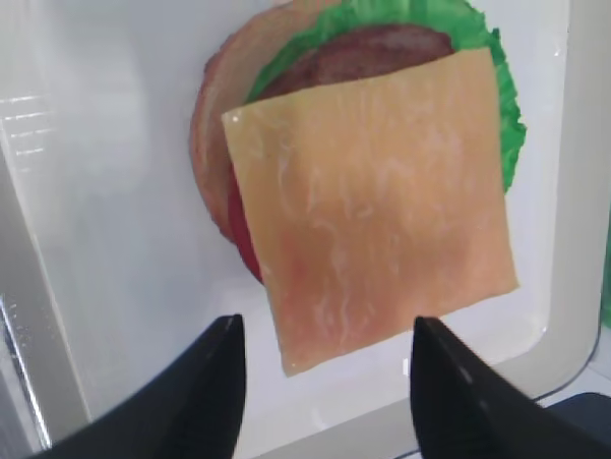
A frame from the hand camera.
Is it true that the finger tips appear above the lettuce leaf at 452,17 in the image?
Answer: no
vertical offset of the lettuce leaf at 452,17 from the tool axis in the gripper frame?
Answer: 0.072 m up
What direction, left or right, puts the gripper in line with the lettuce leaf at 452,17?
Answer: right
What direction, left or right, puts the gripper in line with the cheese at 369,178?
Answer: right
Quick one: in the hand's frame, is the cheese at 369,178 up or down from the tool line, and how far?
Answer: 0.027 m up
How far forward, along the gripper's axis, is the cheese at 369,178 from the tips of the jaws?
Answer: 0.042 m
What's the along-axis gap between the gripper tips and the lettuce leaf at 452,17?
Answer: 0.088 m
